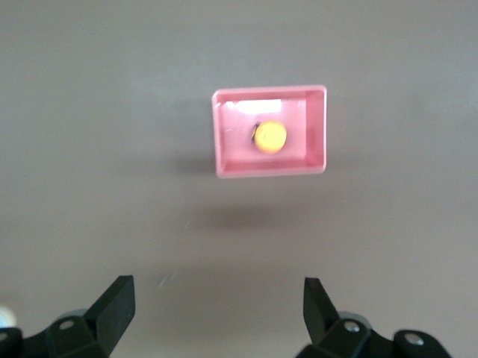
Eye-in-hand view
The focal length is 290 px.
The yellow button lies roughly 22.9 cm from the fingertips.
